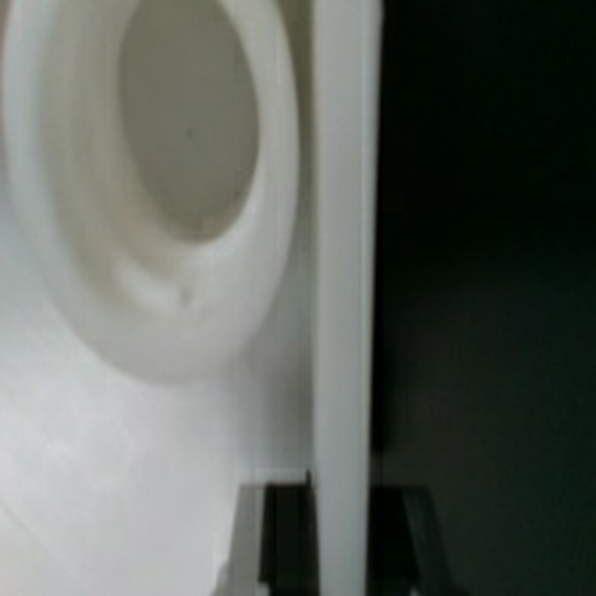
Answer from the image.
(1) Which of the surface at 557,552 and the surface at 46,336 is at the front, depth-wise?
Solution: surface at 46,336
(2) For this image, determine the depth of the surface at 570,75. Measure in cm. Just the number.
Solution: 7.6
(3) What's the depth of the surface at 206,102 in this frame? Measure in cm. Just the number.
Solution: 6.4
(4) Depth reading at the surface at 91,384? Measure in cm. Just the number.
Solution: 7.4
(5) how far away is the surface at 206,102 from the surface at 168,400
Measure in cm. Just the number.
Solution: 3.1
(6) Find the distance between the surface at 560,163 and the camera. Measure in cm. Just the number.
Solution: 8.0
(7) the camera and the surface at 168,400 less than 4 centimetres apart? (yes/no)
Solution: No.
